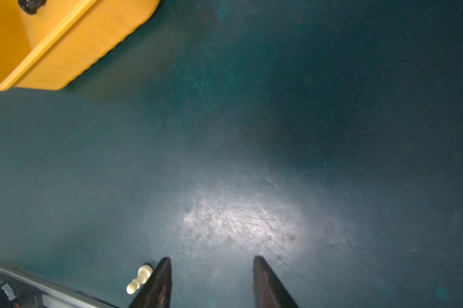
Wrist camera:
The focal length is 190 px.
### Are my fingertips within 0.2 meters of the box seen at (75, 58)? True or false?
false

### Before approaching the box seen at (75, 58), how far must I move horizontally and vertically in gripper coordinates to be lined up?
0.145 meters to the left and 0.093 meters up

